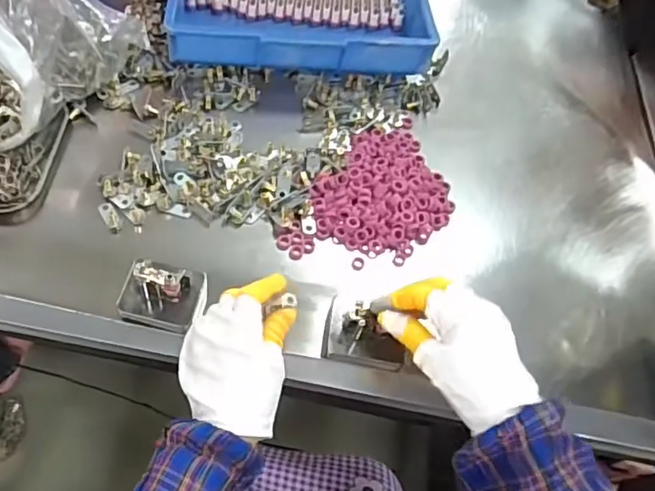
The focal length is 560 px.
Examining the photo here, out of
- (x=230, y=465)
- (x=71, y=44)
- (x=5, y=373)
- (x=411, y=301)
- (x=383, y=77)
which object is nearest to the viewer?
(x=230, y=465)

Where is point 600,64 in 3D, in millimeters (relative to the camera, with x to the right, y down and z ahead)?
(321, -214, 763)

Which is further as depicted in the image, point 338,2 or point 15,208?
point 338,2

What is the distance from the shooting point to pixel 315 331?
60.2cm

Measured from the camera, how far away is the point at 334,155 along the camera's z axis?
583 millimetres

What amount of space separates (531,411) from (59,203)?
49.7 cm

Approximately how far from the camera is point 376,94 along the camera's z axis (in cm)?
65.5

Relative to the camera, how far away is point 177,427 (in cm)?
38.6

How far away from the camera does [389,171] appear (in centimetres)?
56.6

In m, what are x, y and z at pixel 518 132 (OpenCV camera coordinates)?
(0.200, -0.117, 0.659)

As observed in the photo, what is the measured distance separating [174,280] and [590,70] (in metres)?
0.588

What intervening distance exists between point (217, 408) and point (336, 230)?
212 millimetres

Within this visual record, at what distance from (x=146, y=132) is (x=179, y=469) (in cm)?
34.9

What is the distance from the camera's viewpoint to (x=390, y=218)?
0.543 m

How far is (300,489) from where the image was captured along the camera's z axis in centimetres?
57.9

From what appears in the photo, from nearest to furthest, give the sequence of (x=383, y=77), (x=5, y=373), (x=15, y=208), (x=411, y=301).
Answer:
(x=411, y=301)
(x=15, y=208)
(x=383, y=77)
(x=5, y=373)

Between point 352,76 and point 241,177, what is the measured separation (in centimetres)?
20.2

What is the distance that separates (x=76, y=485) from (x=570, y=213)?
1.019m

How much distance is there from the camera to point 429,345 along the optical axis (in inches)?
16.02

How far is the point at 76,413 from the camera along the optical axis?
110.5 cm

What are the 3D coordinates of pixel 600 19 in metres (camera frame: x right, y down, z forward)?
(0.352, -0.294, 0.842)

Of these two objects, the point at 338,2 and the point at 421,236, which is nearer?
the point at 421,236

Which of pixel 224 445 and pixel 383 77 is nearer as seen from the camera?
pixel 224 445
